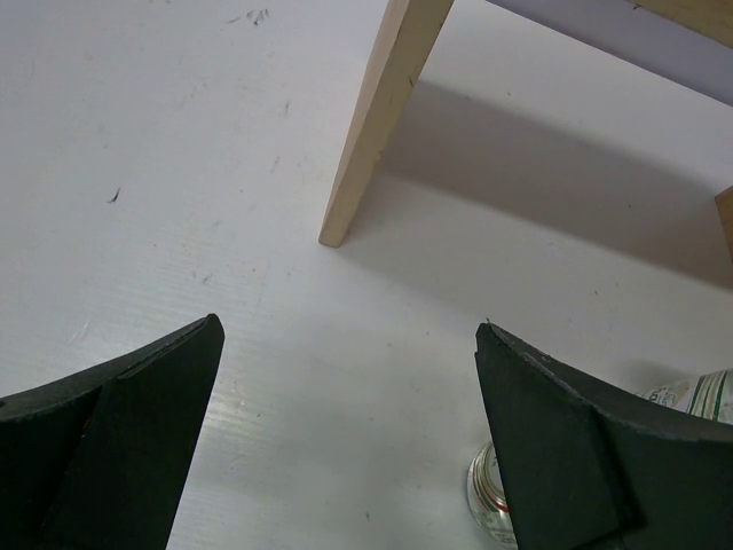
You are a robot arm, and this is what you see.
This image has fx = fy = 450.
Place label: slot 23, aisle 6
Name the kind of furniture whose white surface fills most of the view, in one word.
Table
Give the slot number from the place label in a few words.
Slot 23
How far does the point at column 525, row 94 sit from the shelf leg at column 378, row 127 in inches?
11.6
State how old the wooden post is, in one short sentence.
I can't tell the post's age from a photo.
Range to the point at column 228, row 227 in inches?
11.4
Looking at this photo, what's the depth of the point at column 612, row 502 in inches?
2.7
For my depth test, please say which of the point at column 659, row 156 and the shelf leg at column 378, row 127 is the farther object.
point at column 659, row 156
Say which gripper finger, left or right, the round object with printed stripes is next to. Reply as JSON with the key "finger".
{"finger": "right"}
